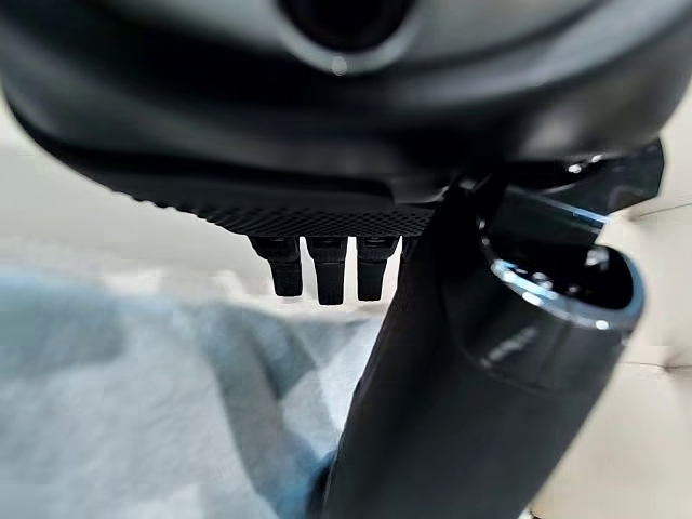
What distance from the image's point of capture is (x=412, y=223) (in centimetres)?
8.3

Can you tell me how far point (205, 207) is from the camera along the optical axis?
0.07 meters

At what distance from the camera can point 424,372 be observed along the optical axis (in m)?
0.07

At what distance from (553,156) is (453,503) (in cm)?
7.4

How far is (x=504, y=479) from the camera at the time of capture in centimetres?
6.7

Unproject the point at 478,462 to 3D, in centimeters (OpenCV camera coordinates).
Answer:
(2.3, 3.8, 6.5)

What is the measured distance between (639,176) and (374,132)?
0.05 meters

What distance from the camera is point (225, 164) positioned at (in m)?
0.06

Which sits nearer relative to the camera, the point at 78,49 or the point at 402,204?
the point at 78,49

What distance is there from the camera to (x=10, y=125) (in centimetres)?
16.2

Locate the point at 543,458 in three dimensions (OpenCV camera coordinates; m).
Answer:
(0.037, 0.038, 0.066)

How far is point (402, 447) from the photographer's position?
72 millimetres

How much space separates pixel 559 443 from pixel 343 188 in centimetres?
6.6

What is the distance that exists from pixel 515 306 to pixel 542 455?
0.119ft

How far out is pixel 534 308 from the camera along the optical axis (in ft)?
0.17

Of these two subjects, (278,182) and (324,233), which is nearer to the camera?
(278,182)

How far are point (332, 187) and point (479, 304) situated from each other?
35mm

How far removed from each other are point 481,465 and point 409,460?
0.049 ft

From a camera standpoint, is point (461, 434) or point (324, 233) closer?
point (461, 434)

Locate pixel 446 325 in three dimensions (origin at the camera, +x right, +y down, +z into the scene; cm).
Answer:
(1.6, 1.0, 6.1)

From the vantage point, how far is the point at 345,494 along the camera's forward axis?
8.7cm
